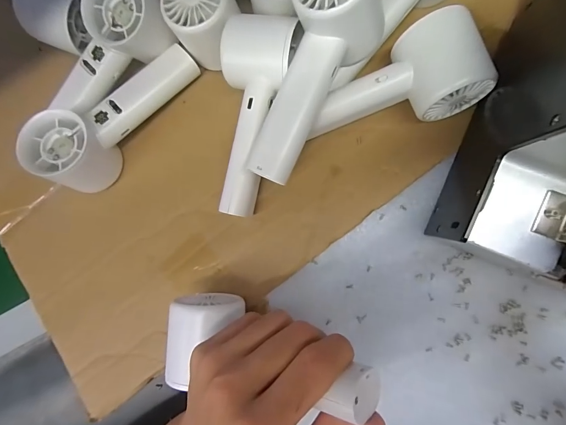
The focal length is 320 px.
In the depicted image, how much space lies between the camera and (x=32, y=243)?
323mm

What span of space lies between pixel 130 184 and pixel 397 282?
25.5cm

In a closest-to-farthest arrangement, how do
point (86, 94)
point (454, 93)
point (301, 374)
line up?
point (301, 374), point (454, 93), point (86, 94)

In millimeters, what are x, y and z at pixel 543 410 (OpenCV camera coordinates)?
(198, 150, 242)

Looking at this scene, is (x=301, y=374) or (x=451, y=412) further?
(x=451, y=412)

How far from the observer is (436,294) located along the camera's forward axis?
256mm

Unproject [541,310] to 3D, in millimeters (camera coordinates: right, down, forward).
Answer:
(200, 75, 246)

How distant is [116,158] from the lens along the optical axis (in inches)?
11.71

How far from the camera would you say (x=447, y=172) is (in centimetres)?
25.5

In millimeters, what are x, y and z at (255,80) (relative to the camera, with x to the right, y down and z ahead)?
(-21, -101, 248)

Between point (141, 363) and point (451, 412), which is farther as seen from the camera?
point (141, 363)

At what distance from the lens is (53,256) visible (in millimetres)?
315

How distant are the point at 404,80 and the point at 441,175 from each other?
0.264 ft

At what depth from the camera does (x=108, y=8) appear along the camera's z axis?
0.872 ft

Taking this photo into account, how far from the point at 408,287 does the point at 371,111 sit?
0.144 m

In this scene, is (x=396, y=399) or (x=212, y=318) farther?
(x=396, y=399)

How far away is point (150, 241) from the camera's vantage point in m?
0.299

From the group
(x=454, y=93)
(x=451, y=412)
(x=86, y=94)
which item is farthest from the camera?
(x=86, y=94)

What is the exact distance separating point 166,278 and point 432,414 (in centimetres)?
24.8

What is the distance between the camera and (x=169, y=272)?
0.956 feet

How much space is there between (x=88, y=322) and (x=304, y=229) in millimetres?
220

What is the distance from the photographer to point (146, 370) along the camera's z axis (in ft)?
0.933

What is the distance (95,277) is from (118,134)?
5.34 inches
